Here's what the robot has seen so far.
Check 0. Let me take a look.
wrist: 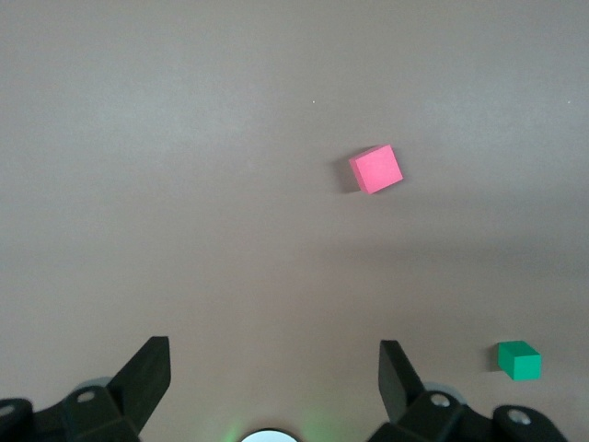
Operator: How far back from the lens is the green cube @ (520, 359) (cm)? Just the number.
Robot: 64.0
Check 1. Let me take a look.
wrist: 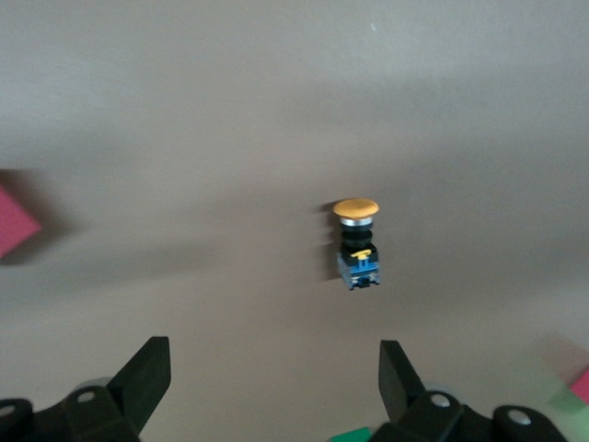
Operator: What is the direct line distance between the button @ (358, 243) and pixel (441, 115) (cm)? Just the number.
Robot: 13.8
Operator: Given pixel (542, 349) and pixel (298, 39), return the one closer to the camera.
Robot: pixel (298, 39)
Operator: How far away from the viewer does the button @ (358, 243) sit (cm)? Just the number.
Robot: 31.6
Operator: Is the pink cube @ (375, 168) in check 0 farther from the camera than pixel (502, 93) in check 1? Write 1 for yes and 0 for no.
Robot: 1
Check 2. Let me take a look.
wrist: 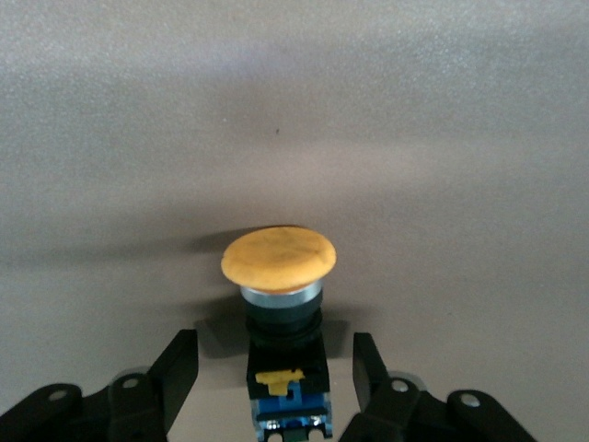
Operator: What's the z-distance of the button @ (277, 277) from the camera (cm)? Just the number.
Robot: 10.7
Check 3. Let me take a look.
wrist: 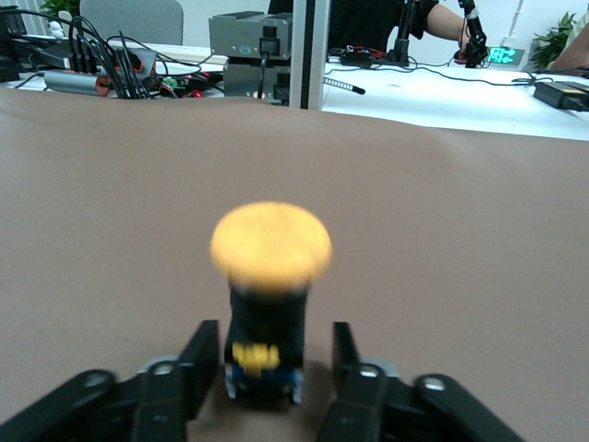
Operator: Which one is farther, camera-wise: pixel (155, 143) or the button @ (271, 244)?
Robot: pixel (155, 143)
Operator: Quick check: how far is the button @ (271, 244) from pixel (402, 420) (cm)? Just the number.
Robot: 6.5
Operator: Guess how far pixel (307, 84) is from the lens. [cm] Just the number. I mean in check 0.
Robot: 58.6
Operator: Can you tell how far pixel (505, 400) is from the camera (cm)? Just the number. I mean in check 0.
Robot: 71.3
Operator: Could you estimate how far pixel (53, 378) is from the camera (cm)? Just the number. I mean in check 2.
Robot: 16.0
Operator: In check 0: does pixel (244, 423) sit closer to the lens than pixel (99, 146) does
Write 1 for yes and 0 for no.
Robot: 0
